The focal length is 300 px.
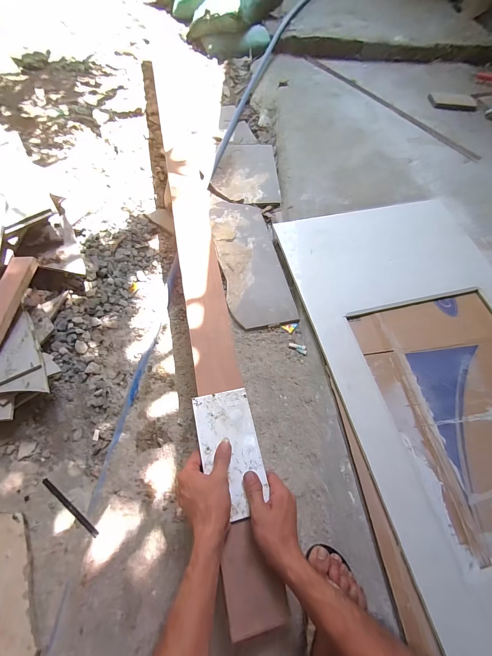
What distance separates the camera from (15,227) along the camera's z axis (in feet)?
2.39

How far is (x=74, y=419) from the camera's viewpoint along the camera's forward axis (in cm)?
66.6

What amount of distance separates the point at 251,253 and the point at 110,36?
1.66 meters

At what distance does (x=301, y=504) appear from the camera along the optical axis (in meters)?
0.57

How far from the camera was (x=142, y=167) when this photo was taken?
44.19 inches

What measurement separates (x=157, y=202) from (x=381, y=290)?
0.76m

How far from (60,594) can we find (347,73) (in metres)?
2.08

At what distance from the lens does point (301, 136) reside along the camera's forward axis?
3.714ft

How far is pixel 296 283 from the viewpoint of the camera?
2.632 ft

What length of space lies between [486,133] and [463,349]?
108.4 cm

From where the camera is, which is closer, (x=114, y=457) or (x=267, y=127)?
(x=114, y=457)

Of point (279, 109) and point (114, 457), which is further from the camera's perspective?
point (279, 109)

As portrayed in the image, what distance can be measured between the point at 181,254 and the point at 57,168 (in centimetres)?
75.1

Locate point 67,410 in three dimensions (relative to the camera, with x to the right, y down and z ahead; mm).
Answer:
(-404, 185, 675)

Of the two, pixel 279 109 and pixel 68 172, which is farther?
pixel 279 109

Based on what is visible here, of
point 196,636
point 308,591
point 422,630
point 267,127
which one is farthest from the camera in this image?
point 267,127

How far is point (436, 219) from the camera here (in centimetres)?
92.4

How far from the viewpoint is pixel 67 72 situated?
1403 mm

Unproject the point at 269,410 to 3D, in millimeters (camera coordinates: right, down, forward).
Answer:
(53, 182, 664)

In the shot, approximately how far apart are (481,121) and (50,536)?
6.542ft

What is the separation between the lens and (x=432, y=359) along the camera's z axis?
716mm

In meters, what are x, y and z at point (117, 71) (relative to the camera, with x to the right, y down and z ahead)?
(-0.612, -1.218, 1.424)

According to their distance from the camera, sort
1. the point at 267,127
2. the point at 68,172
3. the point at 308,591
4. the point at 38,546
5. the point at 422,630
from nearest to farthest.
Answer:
1. the point at 308,591
2. the point at 422,630
3. the point at 38,546
4. the point at 68,172
5. the point at 267,127
